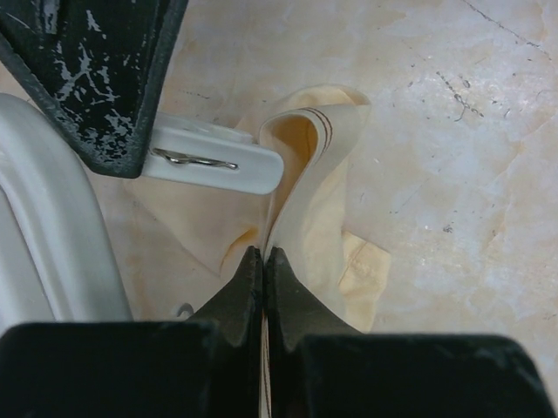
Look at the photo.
From where the picture was taken, pixel column 11, row 188 is about 0.083 meters away.
Along the camera's viewing axis, pixel column 281, row 53 is 0.211 meters out.
Measured from the camera, pixel column 192, row 87 is 0.222 meters away.
Measured from the camera, the closer of pixel column 357, row 367 and pixel column 367, row 328 is pixel column 357, row 367.
As the crow flies, pixel column 11, row 188 to pixel column 481, row 165 is 0.196 meters.
From where the picture was taken, pixel column 481, row 165 is about 0.191 meters away.
A string stretched from pixel column 281, row 53 to pixel column 357, row 367 would measure 0.205 meters.
